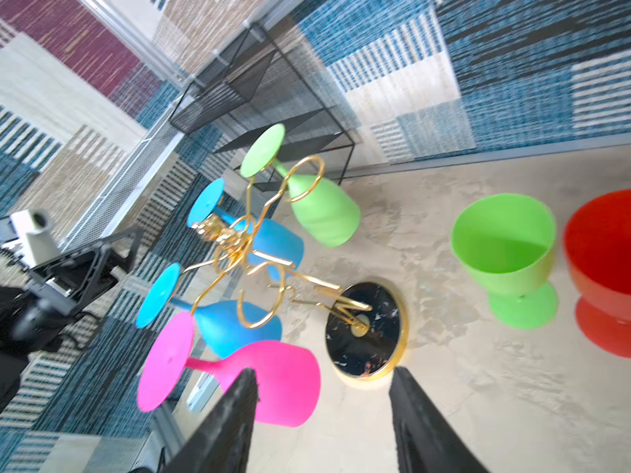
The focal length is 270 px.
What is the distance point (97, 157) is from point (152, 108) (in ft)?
0.60

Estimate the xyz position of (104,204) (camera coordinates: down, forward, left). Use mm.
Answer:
(-71, 641, 493)

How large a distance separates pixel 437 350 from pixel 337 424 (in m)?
0.19

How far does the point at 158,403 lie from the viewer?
0.21 metres

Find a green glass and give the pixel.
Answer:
(506, 253)

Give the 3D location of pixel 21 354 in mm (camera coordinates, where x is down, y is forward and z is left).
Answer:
(146, 365, 385)

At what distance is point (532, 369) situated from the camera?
30.7 centimetres

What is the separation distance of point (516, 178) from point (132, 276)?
881 millimetres

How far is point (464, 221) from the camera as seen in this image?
279 mm

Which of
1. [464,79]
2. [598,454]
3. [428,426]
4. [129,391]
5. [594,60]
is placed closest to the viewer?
[428,426]

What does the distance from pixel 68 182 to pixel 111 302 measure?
0.28 metres

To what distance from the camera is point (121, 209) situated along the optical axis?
0.64 m

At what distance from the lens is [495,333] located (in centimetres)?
34.7

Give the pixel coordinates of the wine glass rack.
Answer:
[228, 241]

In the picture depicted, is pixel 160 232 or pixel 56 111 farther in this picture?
pixel 160 232

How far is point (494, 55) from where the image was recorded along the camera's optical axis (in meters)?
0.38

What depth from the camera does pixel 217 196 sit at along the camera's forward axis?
0.36m

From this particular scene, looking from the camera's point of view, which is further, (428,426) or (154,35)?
(154,35)

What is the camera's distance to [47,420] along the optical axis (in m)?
0.63
